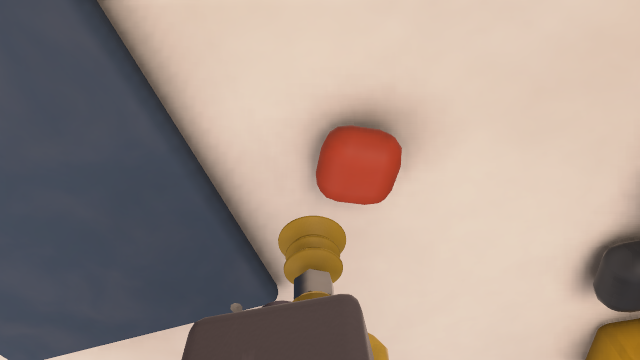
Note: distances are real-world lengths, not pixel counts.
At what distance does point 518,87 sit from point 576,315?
0.825ft

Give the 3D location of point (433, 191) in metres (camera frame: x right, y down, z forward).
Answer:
(0.075, 0.008, 0.240)

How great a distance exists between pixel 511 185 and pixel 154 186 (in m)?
0.222

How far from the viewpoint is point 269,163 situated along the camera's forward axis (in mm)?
221

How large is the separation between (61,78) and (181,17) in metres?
0.062

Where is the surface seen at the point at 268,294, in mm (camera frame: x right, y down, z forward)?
(-38, 84, 267)

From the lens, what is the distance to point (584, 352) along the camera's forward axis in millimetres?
371

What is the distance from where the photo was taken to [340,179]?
19.5 centimetres

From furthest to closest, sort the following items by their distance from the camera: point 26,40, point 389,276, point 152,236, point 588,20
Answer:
point 389,276, point 152,236, point 588,20, point 26,40

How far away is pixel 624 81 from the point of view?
0.658 feet

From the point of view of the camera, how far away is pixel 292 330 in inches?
2.37

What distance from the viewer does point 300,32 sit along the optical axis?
7.00 inches

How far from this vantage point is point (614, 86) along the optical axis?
202 millimetres

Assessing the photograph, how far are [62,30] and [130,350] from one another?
0.288m

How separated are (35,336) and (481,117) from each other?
1.175 ft

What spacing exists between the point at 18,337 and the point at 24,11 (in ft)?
0.845

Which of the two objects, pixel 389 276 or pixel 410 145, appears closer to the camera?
pixel 410 145

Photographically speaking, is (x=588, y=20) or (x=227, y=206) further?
(x=227, y=206)

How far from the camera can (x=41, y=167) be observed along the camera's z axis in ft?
0.639

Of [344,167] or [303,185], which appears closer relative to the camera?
[344,167]

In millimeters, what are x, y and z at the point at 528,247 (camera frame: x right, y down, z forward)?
(158, 51, 276)

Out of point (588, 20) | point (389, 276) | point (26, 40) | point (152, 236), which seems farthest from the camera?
point (389, 276)

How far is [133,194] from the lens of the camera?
0.208 metres
